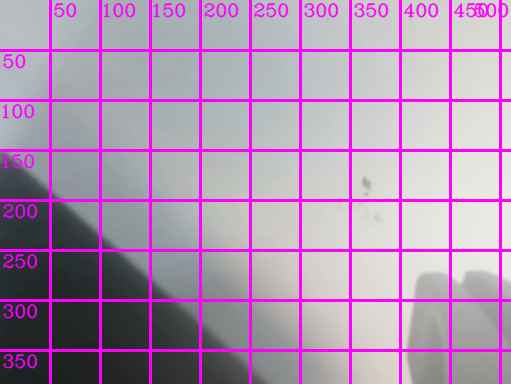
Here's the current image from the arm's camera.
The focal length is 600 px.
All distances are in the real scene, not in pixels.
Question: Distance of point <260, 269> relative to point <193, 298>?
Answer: Somewhere around 28 millimeters.

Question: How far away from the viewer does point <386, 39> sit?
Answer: Maybe 219 millimeters.

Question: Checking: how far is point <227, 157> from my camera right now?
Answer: I'd estimate 224 millimeters.

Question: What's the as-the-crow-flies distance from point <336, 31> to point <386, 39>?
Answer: Roughly 18 millimeters in a straight line.

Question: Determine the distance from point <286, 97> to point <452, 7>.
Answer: I'd say 64 millimeters.

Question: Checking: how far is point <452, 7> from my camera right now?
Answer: Close to 216 millimeters.

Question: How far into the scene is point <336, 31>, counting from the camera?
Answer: It's about 222 millimeters away.

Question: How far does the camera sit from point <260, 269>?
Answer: It's about 219 millimeters away.

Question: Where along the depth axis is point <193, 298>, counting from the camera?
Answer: Its depth is about 223 millimeters.

